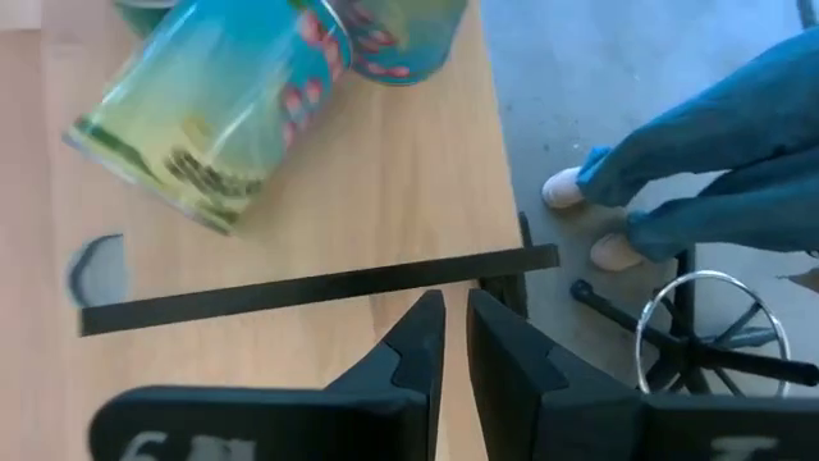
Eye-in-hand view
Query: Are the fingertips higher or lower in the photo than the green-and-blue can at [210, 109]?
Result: lower
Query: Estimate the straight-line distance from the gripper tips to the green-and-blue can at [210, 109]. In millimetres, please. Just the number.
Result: 111
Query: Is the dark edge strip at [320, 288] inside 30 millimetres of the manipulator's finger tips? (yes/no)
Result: no
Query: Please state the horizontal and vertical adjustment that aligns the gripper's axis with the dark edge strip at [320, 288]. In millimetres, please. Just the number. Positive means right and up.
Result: -49, -25
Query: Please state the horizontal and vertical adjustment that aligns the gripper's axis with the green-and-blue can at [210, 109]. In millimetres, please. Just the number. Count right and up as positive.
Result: -83, 47
